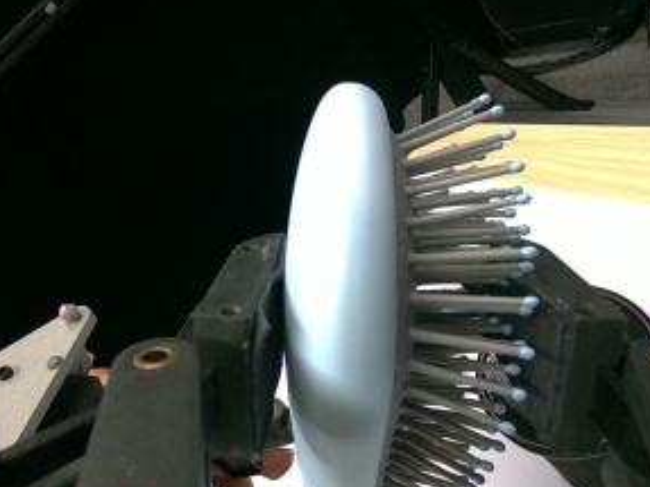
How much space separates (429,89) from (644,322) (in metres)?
1.356

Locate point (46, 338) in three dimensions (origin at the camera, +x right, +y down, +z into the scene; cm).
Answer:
(-8.9, 3.0, 16.0)

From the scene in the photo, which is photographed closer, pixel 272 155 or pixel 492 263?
pixel 492 263

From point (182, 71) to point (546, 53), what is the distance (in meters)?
1.168

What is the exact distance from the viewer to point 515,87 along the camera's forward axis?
1459mm

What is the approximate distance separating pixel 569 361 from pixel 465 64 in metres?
1.585

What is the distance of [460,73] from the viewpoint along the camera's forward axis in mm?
1495

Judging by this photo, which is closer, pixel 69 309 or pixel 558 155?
pixel 69 309

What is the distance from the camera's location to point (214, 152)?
1227mm

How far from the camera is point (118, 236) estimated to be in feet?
3.697

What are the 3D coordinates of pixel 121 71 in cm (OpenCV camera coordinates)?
(-43.1, -36.5, 105.4)

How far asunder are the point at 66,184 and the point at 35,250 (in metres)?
0.149

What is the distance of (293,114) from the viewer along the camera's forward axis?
1354 mm

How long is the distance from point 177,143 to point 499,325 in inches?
46.06

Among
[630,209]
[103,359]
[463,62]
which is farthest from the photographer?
[463,62]

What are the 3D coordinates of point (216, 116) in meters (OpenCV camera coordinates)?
(-0.264, -0.311, 1.213)

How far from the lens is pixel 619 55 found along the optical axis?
4.563 feet

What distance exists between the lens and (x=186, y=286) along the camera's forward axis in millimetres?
1246

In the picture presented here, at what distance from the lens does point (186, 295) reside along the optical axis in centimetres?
125.0

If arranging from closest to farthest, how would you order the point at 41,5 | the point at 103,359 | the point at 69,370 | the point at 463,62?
1. the point at 69,370
2. the point at 41,5
3. the point at 103,359
4. the point at 463,62

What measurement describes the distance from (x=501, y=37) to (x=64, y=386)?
5.539 ft

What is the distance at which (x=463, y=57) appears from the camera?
1.476 metres

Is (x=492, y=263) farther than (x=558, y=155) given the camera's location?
No
